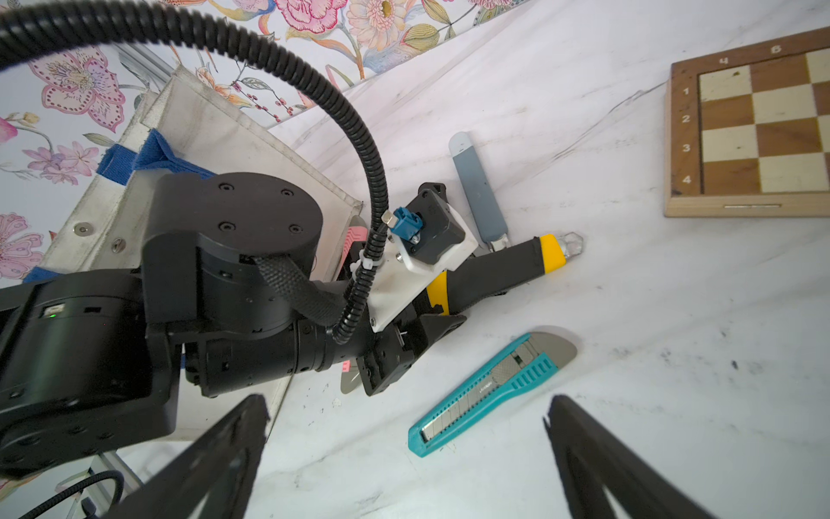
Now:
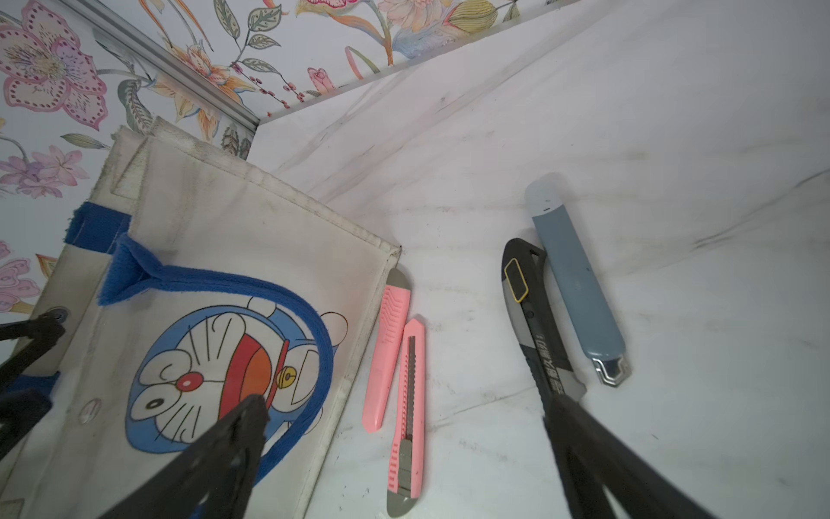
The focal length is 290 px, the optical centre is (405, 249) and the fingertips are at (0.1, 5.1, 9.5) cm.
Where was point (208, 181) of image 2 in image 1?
[210, 116]
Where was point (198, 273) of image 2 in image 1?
[199, 168]
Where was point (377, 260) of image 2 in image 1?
[343, 210]
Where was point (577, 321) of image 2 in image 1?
[478, 219]
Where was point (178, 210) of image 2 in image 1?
[189, 126]
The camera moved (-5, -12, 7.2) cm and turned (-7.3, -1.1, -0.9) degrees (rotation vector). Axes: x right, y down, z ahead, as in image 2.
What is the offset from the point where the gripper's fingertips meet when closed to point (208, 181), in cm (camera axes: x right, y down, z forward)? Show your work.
In image 1: (210, 116)
Lens distortion: small, but non-square pixels can throw off triangulation
Depth ≈ 20.3 cm
Right of the camera ≈ -13.8 cm
Down from the camera ≈ -4.4 cm
From the fingertips = (right, down, depth) − fingertips = (-13.8, -4.4, 20.3) − (0.1, 5.1, 9.5) = (-13.9, -9.5, 10.8) cm
If I closed now, would that point be between the fingertips? no
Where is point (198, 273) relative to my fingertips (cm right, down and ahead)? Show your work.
In image 1: (199, 168)
Lens distortion: small
With the camera's turn undone = (199, 168) rotated by (7.3, 1.1, 0.9) degrees = (200, 125)
Shift in y = 125 − 273 = -148 px
Pixels from centre = 125 − 249 = -124 px
Depth = (focal length × move down − pixels from centre × move ahead) / shift = (290 × (-12) − (-124) × 7.2) / (-148) = (-3480 − (-892.8)) / (-148) = -2587.2 / (-148) = 17.5 cm
Right of the camera = (x − centre x) × depth / focal length = (198 − 405) × 17.5 / 290 = -12.5 cm
Down from the camera = (y − centre y) × depth / focal length = (273 − 249) × 17.5 / 290 = 1.4 cm
From the fingertips = (right, down, depth) − fingertips = (-12.5, 1.4, 17.5) − (0.1, 5.1, 9.5) = (-12.6, -3.7, 8.0) cm
If I closed now, would that point be between the fingertips? no
